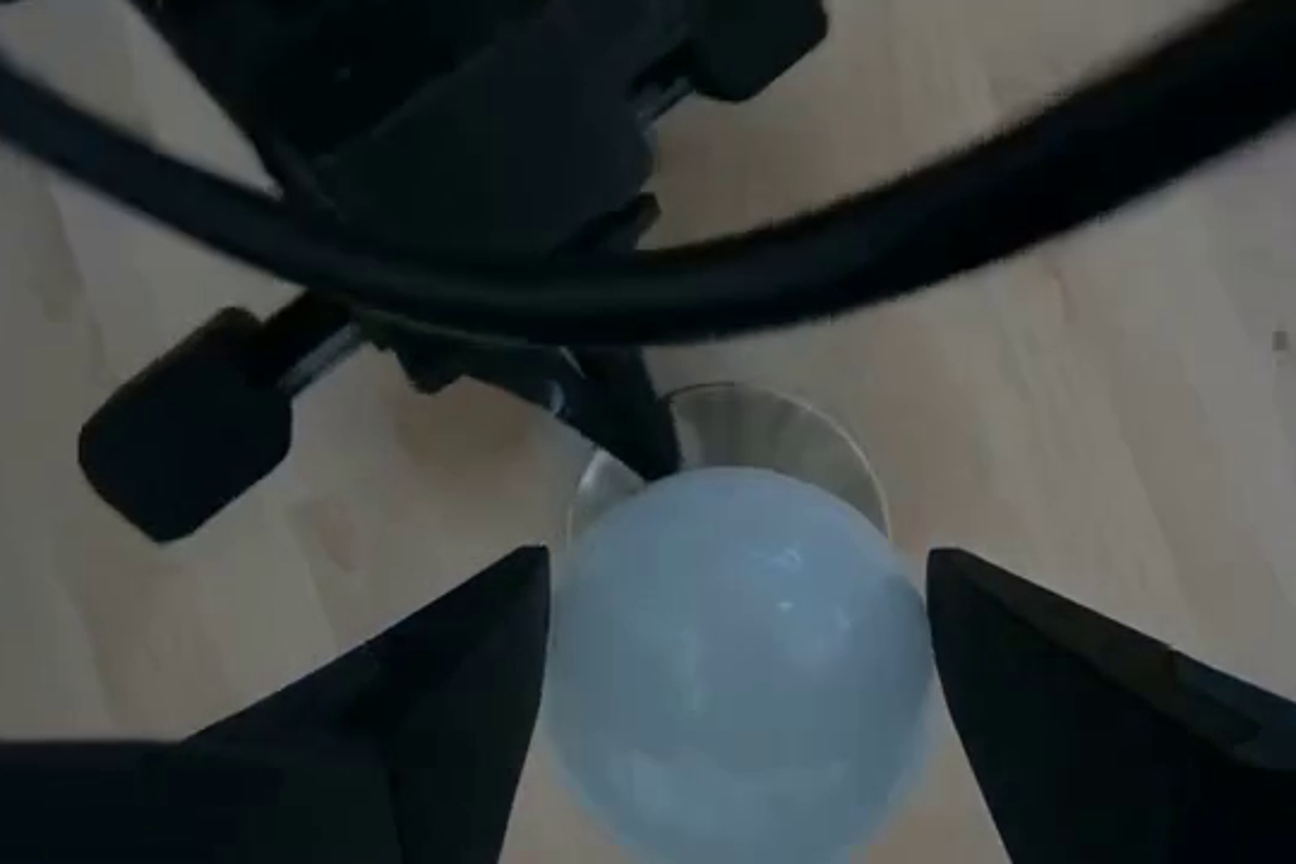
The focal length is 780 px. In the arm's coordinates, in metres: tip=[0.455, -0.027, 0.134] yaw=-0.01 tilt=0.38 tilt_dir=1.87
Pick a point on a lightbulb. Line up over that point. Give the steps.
Lightbulb: pixel (735, 630)
Where the gripper would land: (738, 569)
Offset right in the picture ≈ 0.000 m
Offset up in the picture ≈ -0.007 m
Picture right, in the arm's axes = (cos(yaw), sin(yaw)) = (cos(-0.01), sin(-0.01)) = (1.000, -0.010)
Picture up, in the arm's axes = (-sin(yaw), cos(yaw)) = (0.010, 1.000)
Move = offset right × picture right + offset up × picture up = 0.000 × (1.000, -0.010) + (-0.007) × (0.010, 1.000) = (0.000, -0.007) m
Target = tip + move = (0.455, -0.027) + (0.000, -0.007) = (0.455, -0.034) m
Distance to move = √(0.000² + (-0.007)²) = 0.007 m
Lined up before the move (within 0.02 m)? 0.007 < 0.02, so yes
